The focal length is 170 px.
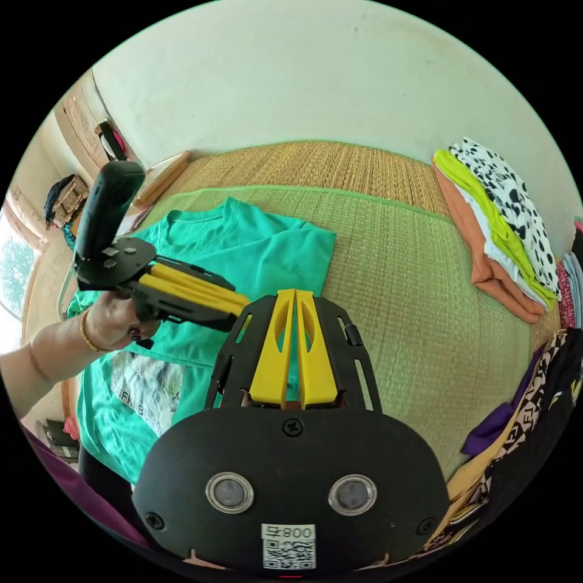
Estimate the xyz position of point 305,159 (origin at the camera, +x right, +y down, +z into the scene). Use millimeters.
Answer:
(38, -350, 356)

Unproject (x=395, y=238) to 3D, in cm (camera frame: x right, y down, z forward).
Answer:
(16.6, -9.2, 23.5)

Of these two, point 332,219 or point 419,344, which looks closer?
point 419,344

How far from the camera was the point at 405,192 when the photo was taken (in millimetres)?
271

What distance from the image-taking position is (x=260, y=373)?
0.066m

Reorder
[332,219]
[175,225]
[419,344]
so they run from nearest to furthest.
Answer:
[419,344]
[332,219]
[175,225]

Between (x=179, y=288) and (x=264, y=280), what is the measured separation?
0.375ft

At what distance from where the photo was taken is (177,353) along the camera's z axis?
0.687 ft

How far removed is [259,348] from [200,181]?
0.578 m

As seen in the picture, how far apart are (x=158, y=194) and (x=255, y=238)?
531 mm

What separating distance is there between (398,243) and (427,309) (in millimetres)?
112

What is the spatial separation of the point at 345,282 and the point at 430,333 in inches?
5.31

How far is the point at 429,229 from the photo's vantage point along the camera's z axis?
0.229m

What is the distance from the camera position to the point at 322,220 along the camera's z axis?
270 mm

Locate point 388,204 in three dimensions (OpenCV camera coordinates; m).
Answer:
(0.182, -0.171, 0.263)

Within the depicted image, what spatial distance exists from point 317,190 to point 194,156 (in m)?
0.642

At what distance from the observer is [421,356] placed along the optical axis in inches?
6.55

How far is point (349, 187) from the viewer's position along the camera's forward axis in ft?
0.964

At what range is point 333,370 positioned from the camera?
0.068m

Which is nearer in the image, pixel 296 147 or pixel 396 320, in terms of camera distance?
pixel 396 320

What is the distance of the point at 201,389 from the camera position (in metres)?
0.185

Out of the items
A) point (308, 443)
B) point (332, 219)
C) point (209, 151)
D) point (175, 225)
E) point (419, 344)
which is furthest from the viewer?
point (209, 151)

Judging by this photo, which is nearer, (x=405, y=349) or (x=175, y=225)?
(x=405, y=349)
